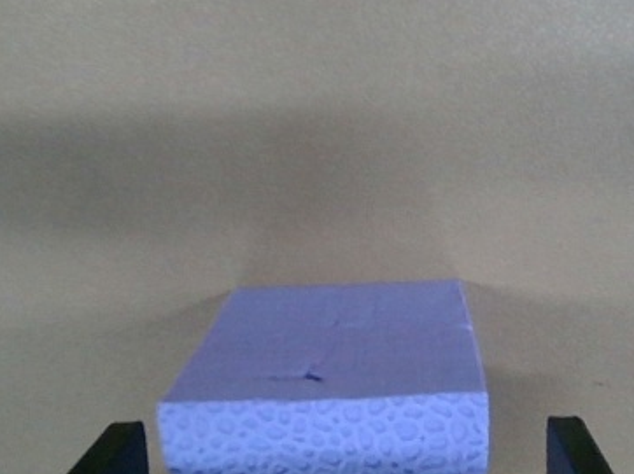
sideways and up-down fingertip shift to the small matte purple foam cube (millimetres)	left by 1 / up by 24
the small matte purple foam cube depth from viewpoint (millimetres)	117
